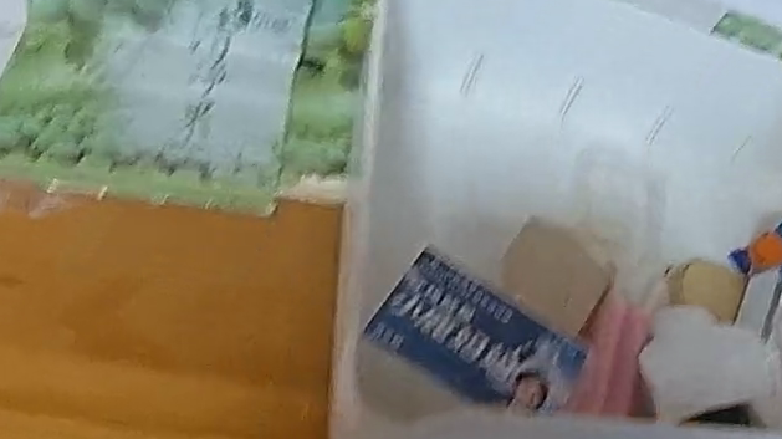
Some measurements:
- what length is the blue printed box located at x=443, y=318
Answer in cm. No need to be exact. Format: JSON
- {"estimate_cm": 8}
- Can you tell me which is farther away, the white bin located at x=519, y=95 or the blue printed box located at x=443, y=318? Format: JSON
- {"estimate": "white bin"}
